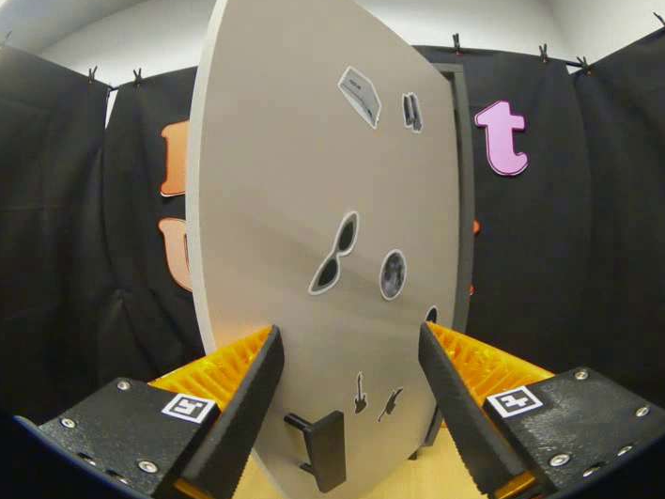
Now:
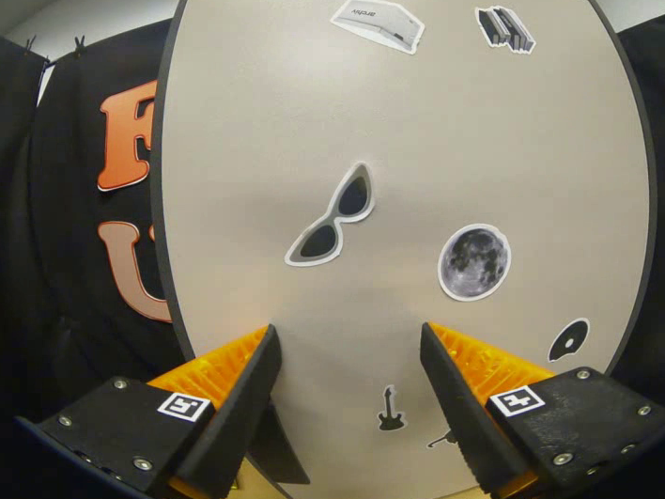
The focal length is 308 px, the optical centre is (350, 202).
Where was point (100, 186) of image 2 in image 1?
[163, 192]
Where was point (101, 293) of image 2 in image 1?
[153, 272]
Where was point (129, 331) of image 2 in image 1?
[170, 303]
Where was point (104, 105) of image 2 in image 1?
[164, 132]
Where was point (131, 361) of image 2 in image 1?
[166, 327]
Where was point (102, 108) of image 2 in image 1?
[163, 134]
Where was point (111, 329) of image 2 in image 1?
[156, 301]
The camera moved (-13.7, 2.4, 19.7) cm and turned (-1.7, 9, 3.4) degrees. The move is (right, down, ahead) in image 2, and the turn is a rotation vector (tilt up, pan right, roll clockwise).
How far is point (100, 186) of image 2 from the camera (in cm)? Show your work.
Same point in image 1: (163, 192)
Lens distortion: too large to triangulate
Depth by eye ≈ 56.4 cm
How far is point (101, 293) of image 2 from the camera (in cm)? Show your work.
Same point in image 1: (153, 272)
Lens distortion: too large to triangulate
Depth by eye ≈ 56.9 cm
